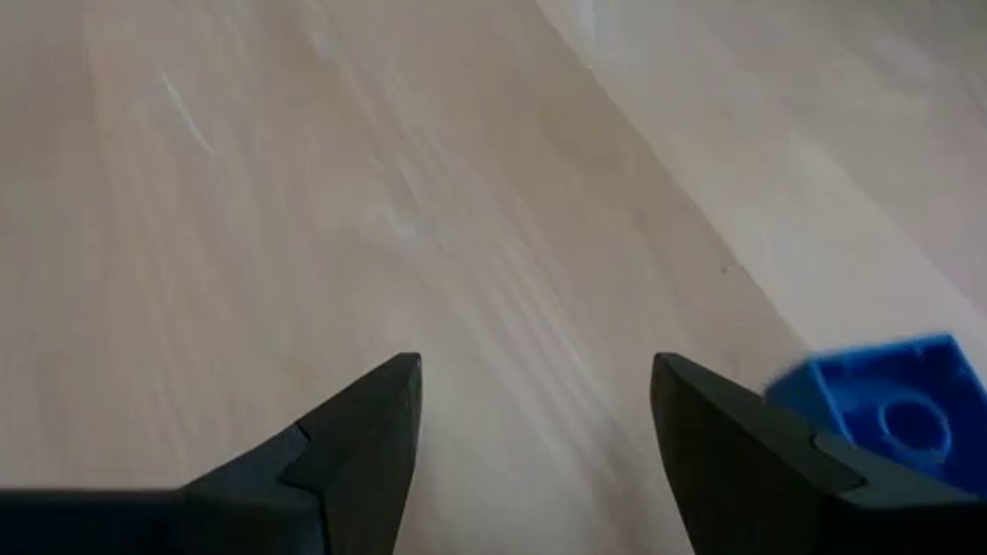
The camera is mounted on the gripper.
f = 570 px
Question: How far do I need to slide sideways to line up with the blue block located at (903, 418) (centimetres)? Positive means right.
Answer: 7.0

